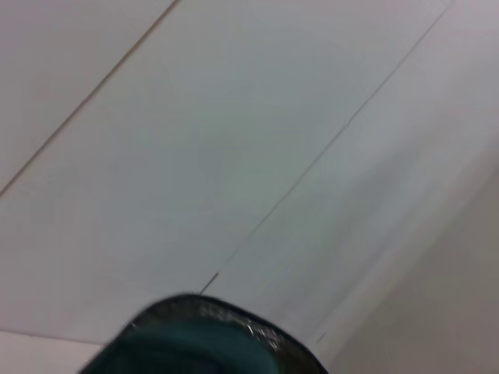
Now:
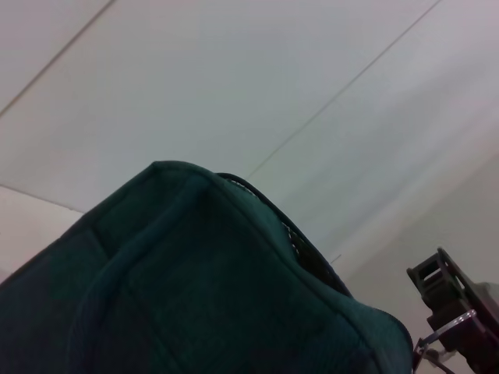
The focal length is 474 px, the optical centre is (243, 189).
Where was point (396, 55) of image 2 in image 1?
[346, 136]
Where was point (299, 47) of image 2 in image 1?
[251, 141]
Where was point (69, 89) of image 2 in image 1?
[18, 213]
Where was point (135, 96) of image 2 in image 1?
[90, 208]
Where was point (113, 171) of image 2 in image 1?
[73, 285]
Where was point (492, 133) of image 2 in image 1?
[451, 192]
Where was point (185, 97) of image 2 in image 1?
[143, 202]
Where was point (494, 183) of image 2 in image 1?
[463, 239]
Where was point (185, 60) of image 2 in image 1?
[139, 168]
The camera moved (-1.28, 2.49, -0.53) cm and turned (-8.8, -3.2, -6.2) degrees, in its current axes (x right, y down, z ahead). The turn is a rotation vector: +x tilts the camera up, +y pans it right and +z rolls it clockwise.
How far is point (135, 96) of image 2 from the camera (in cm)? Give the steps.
Same point in image 1: (90, 208)
Lens distortion: small
Corrected for the turn = (90, 208) rotated by (8.8, 3.2, 6.2) degrees = (120, 120)
Shift in y = 120 - 96 = 24 px
Pixels from centre = 120 - 189 = -69 px
Depth = (focal length * move down - pixels from centre * move ahead) / shift = (474 * 2.49 - (-69) * (-0.53)) / 24 = (1180.26 - 36.57) / 24 = 1143.69 / 24 = 47.7 cm
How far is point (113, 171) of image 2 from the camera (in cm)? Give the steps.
Same point in image 1: (73, 285)
Lens distortion: small
Corrected for the turn = (73, 285) rotated by (8.8, 3.2, 6.2) degrees = (100, 193)
Shift in y = 193 - 171 = 22 px
Pixels from centre = 193 - 189 = 4 px
Depth = (focal length * move down - pixels from centre * move ahead) / shift = (474 * 2.49 - 4 * (-0.53)) / 22 = (1180.26 - (-2.12)) / 22 = 1182.38 / 22 = 53.7 cm
